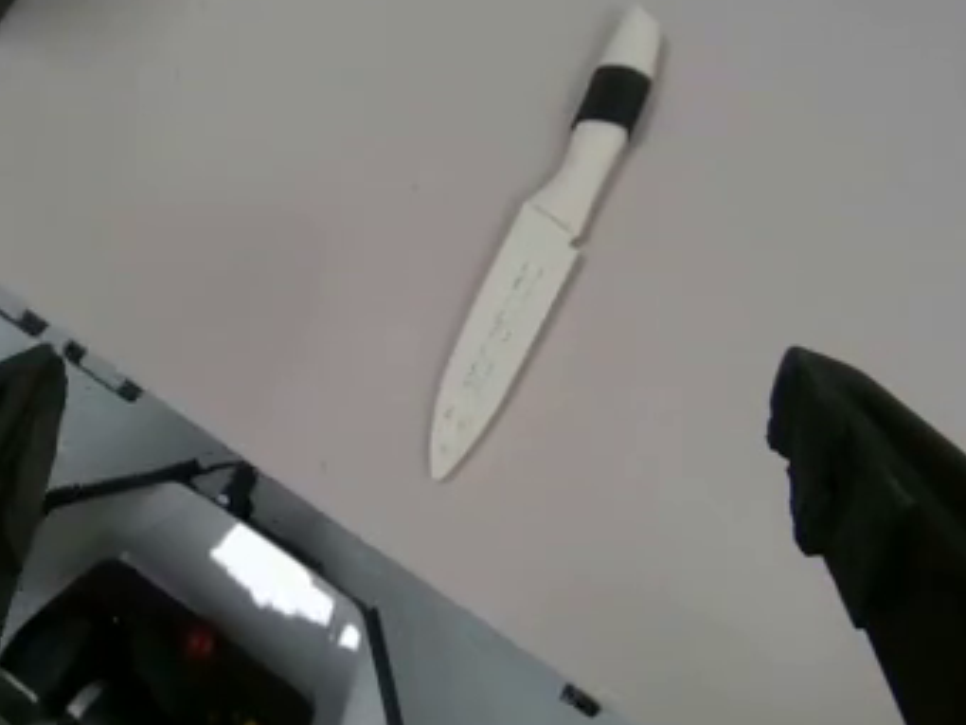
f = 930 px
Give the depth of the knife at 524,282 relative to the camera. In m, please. approx. 0.328 meters
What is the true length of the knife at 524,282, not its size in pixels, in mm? approx. 182 millimeters
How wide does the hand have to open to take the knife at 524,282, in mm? approx. 26 millimeters
